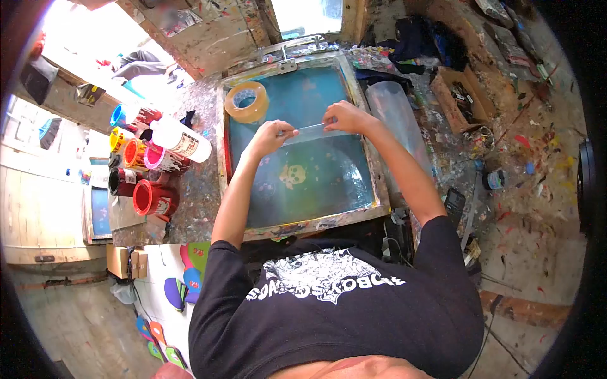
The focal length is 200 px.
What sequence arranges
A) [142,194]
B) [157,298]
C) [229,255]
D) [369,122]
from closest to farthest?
[229,255] < [369,122] < [142,194] < [157,298]

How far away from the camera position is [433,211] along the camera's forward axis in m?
0.32

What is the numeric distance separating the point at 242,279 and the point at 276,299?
9.0cm

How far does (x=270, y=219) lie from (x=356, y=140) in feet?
1.09

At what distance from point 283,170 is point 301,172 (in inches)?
1.98

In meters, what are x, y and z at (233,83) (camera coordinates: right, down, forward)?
(-0.219, -0.363, 0.575)

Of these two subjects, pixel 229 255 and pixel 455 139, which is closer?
pixel 229 255

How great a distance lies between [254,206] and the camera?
1.787ft

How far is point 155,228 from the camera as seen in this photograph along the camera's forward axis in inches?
22.38

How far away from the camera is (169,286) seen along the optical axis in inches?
44.82

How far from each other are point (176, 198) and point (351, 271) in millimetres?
584

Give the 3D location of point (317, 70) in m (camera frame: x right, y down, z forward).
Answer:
(0.071, -0.400, 0.572)

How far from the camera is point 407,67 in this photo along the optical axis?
20.73 inches

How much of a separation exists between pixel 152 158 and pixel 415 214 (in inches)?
29.20

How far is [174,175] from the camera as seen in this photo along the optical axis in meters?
0.57

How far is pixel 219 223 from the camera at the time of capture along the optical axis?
0.40m

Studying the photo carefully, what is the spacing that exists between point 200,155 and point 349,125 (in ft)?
1.54

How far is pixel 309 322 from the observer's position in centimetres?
18.6

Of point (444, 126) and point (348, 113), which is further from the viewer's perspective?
point (444, 126)

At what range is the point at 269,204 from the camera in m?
0.54

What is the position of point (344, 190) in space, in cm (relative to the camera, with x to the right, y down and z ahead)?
(13.1, 0.5, 52.0)

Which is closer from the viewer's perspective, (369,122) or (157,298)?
(369,122)

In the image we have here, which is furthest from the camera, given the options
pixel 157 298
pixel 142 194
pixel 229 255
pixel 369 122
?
pixel 157 298
